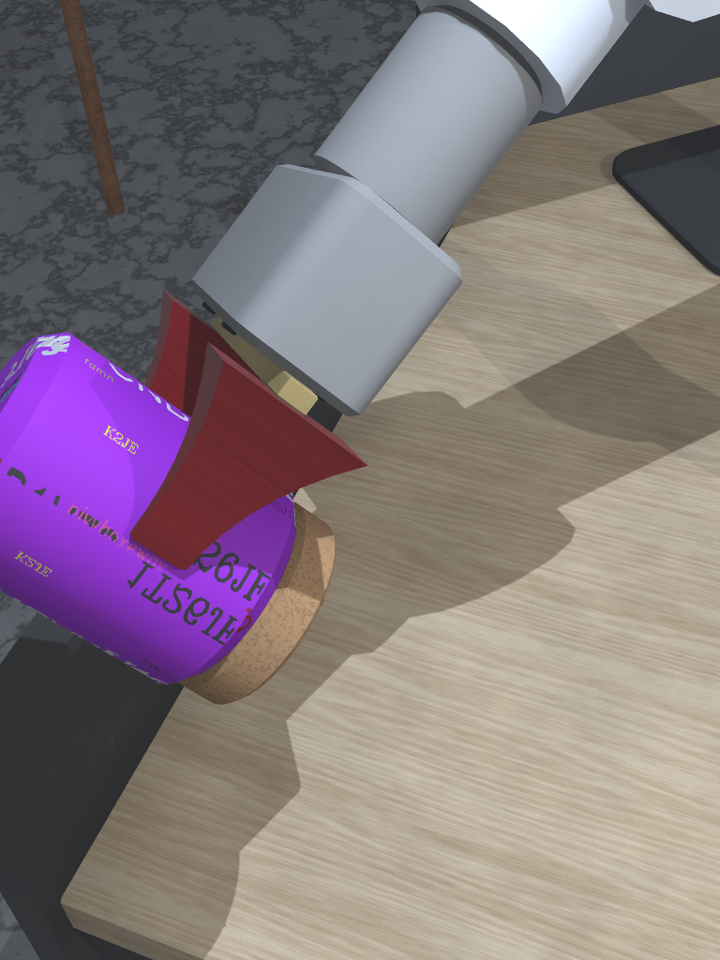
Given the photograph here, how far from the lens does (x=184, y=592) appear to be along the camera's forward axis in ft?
1.04

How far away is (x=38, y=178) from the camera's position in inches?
81.65

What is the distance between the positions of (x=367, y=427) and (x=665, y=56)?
30.3cm

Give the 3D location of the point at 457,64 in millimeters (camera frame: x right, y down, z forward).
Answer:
(25, -109, 311)

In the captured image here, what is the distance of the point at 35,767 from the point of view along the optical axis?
475 mm

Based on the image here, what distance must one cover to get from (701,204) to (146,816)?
0.58 meters

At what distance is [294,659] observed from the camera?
1.997ft

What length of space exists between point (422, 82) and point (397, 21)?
7.461 ft

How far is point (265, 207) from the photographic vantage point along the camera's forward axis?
1.115 feet

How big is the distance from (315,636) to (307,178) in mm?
340

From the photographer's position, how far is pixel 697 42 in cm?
75.7

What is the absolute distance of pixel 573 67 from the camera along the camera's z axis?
317mm

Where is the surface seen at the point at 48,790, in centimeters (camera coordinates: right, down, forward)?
(-12.8, 12.8, 49.0)

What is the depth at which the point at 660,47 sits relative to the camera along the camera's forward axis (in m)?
0.75

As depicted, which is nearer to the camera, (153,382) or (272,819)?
(153,382)

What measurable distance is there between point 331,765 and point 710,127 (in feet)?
2.02

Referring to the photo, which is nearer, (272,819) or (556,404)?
(272,819)

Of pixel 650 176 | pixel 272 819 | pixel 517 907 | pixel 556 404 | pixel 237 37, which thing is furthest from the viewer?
pixel 237 37

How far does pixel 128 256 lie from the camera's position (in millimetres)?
1903

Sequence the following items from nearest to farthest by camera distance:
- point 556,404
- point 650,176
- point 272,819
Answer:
1. point 272,819
2. point 556,404
3. point 650,176

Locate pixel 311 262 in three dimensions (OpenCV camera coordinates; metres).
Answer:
(-0.012, -0.053, 0.290)

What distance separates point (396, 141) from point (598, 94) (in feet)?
1.60

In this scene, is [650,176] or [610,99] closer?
[610,99]
